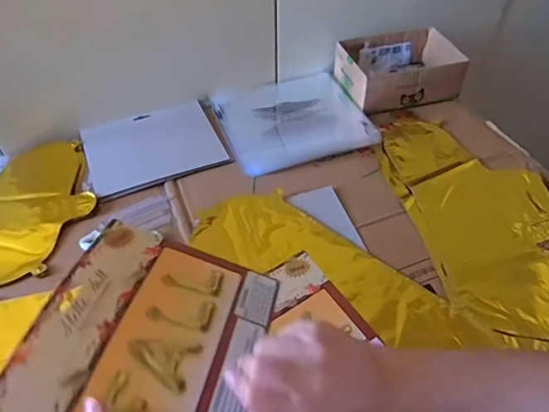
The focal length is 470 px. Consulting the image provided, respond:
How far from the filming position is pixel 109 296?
363 mm

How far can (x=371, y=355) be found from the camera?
13.98 inches

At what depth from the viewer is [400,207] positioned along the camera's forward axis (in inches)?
25.05

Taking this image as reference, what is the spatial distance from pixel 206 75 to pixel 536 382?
0.650 m

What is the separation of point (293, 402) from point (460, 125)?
2.047 feet

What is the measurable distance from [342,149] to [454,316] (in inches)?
11.84

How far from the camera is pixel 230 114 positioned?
76.6 cm

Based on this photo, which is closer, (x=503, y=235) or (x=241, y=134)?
(x=503, y=235)

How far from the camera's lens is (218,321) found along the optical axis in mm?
375

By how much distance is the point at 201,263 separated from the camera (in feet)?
1.390

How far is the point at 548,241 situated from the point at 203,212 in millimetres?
456

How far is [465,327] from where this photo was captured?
1.721 feet

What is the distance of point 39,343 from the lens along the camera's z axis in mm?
326

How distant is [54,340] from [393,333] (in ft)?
1.151

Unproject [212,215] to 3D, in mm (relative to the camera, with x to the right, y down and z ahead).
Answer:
(-82, 13, 619)

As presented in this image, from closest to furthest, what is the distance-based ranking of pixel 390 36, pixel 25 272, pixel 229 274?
1. pixel 229 274
2. pixel 25 272
3. pixel 390 36

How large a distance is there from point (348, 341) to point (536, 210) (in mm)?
433

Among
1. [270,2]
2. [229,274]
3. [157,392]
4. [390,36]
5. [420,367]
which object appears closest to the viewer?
[157,392]

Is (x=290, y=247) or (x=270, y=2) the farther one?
(x=270, y=2)

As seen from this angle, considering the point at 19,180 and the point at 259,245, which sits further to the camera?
the point at 19,180

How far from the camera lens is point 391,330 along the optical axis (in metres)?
0.526

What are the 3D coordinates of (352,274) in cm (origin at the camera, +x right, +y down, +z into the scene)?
(9.4, 8.2, 56.4)

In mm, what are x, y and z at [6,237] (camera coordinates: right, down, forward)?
(-342, 40, 596)
